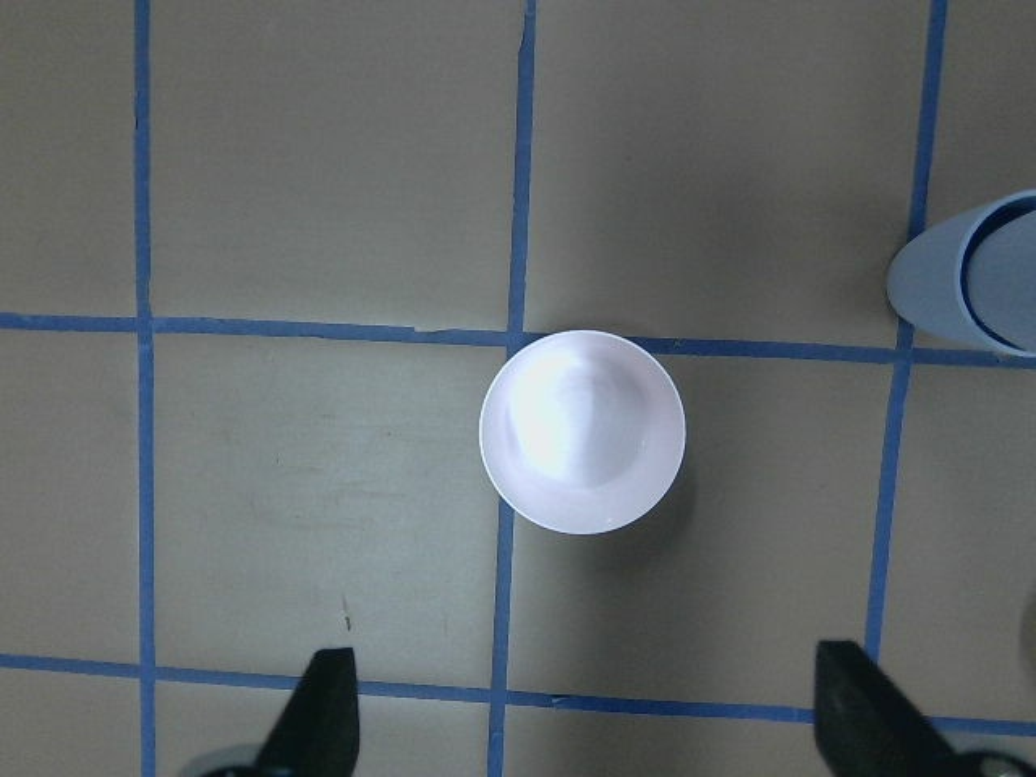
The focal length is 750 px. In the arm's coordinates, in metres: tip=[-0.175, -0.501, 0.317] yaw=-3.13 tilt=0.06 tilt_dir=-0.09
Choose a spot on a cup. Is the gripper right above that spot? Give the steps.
Cup: at (580, 424)
Where the gripper would land: (570, 432)
Error right in the image ≈ 0.007 m
Error up in the image ≈ 0.005 m
Image right, in the arm's axes = (cos(yaw), sin(yaw)) = (cos(-3.13), sin(-3.13)) = (-1.000, -0.012)
Image up, in the arm's axes = (-sin(yaw), cos(yaw)) = (0.012, -1.000)
Move = error right * image right + error up * image up = 0.007 * (-1.000, -0.012) + 0.005 * (0.012, -1.000) = (-0.007, -0.005) m
New position = tip + move = (-0.175, -0.501) + (-0.007, -0.005) = (-0.182, -0.506) m
Length of the move = sqrt((-0.007)^2 + (-0.005)^2) = 0.009 m
Lined up (within 0.02 m)? 0.009 < 0.02, so yes
